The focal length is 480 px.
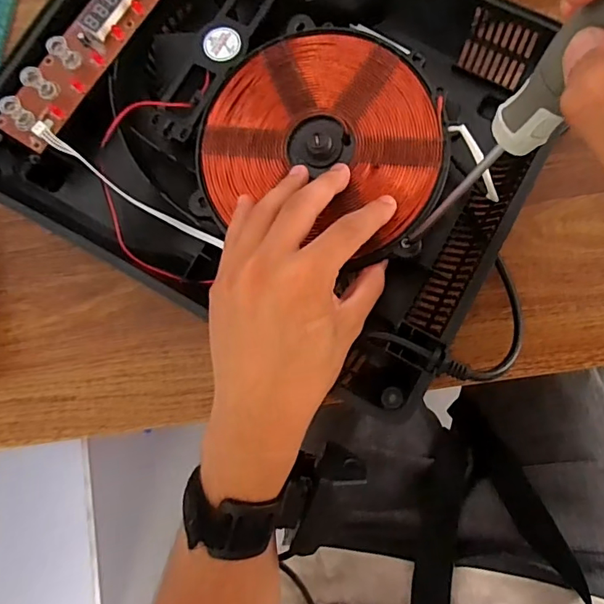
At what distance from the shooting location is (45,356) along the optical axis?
375 millimetres

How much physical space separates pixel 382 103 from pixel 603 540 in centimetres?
42.1

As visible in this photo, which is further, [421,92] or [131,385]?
[131,385]

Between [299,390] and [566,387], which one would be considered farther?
[566,387]

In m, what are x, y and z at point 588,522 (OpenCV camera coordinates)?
(0.268, 0.206, 0.404)

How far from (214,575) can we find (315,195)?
21.7 centimetres

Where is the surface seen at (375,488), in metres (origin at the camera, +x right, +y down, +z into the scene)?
(0.076, 0.182, 0.461)

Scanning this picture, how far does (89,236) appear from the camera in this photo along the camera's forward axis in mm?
335

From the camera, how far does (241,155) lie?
1.057 ft

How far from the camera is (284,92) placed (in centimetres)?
32.1

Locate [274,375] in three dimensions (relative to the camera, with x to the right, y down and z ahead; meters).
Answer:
(-0.010, 0.037, 0.247)

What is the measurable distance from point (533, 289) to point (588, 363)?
6.2 cm

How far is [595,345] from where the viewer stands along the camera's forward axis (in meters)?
0.29

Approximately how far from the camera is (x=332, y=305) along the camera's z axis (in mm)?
255

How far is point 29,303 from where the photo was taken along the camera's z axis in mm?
388

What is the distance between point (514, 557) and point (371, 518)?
0.13 m

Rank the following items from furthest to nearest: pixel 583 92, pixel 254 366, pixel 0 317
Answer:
1. pixel 0 317
2. pixel 254 366
3. pixel 583 92

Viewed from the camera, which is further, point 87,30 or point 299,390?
point 87,30

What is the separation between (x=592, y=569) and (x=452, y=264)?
321mm

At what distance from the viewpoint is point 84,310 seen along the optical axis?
1.245 ft

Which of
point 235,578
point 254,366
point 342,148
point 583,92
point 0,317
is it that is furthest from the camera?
point 0,317

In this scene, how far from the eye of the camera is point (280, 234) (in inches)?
10.19

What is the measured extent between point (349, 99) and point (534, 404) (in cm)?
37.0
